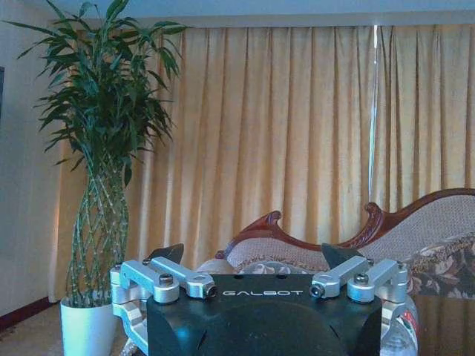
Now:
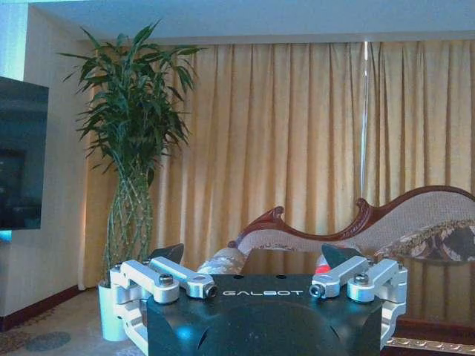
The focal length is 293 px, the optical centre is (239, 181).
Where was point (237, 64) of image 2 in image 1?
[231, 49]
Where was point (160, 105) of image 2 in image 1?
[137, 91]
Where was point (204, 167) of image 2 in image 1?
[192, 166]
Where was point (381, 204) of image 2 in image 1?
[391, 210]
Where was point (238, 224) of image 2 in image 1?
[230, 230]
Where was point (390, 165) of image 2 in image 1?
[402, 164]
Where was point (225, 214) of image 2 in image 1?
[215, 219]
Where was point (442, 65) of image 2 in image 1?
[462, 53]
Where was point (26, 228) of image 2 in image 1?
out of view
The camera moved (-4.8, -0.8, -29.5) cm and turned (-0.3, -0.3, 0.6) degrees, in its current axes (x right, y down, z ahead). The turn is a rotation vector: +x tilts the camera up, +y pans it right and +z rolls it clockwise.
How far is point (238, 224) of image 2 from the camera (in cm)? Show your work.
Match in image 1: (230, 230)
Lens distortion: small
Without the rotation = (230, 230) rotated by (0.3, 0.3, -0.6) degrees = (232, 229)
Parallax in x = 232 - 238 = -6 px, too small to triangulate
Depth by eye: about 254.8 cm
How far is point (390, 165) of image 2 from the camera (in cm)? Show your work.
Match in image 1: (402, 164)
Lens distortion: small
Without the rotation = (402, 164) rotated by (0.3, 0.3, -0.6) degrees = (404, 161)
Parallax in x = 404 - 390 = 14 px
Pixels from centre = 404 - 239 = 165 px
Depth = (focal length * move right - pixels from centre * move ahead) / parallax = (293 * (-4.8) - 165 * (-29.5)) / 14 = (-1406.4 - (-4867.5)) / 14 = 3461.1 / 14 = 247.2 cm
